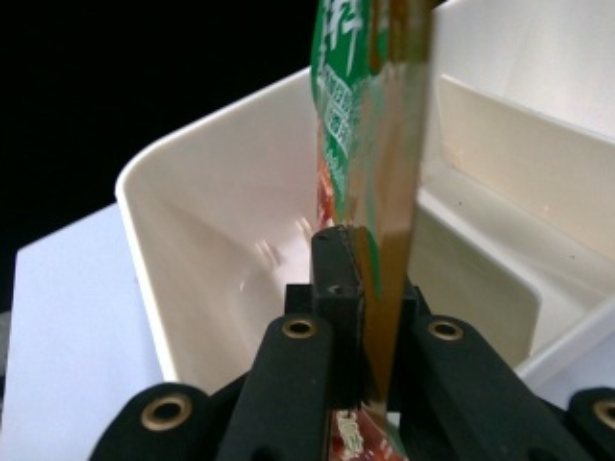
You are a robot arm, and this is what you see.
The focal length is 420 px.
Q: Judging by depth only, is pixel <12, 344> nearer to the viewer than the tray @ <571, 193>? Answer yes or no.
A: No
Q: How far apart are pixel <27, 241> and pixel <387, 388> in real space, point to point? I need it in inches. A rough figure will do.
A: 41
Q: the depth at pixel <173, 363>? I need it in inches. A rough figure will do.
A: 4
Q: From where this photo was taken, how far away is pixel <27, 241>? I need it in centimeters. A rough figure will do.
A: 90
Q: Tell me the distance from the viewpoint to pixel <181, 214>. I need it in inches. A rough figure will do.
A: 8
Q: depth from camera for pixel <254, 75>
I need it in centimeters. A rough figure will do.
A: 81
